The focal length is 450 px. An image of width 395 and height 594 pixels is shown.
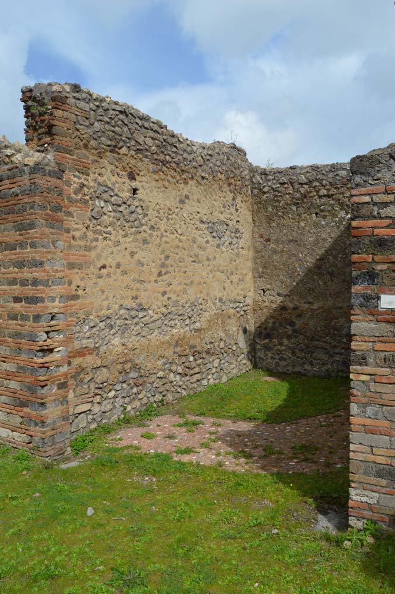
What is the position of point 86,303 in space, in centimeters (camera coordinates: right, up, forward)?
(-174, -10, 702)

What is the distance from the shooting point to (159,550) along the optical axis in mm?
4214

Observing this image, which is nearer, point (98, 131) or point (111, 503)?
point (111, 503)

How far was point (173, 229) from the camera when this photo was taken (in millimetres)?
9102

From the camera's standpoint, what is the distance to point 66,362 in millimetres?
6529

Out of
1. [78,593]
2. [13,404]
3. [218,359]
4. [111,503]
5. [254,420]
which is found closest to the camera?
[78,593]

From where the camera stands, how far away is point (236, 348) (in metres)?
11.3

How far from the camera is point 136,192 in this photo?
8056 mm

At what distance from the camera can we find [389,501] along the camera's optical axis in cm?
409

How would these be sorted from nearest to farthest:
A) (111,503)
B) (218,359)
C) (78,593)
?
(78,593), (111,503), (218,359)

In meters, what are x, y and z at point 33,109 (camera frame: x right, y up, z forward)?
(-2.41, 2.76, 6.55)

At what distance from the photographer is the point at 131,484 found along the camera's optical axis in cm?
558

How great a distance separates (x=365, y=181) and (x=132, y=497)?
4350 millimetres

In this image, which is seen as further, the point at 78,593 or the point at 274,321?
the point at 274,321

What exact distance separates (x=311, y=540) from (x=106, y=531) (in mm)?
2043

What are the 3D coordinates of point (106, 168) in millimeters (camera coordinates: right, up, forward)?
(-1505, 2131, 7401)

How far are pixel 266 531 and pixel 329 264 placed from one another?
7684 millimetres

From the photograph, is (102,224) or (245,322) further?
(245,322)

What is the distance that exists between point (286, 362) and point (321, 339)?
1119 mm

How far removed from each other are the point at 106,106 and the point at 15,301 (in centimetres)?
347

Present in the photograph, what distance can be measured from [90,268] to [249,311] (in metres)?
5.74

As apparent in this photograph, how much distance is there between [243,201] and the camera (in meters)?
11.6

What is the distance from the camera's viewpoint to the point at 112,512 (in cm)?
493
